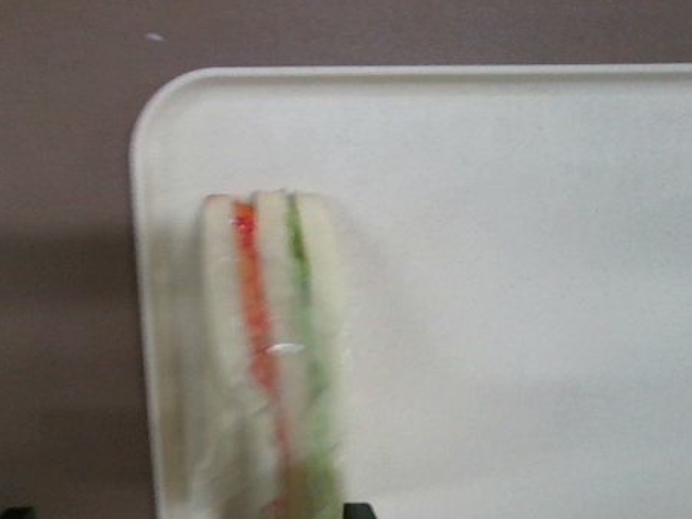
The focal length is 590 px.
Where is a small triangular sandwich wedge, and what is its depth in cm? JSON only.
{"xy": [272, 287], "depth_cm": 19.4}
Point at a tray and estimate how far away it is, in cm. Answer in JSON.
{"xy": [547, 226], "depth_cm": 25.5}
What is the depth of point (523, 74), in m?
0.24
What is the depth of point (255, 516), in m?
0.17
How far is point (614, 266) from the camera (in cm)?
26.0
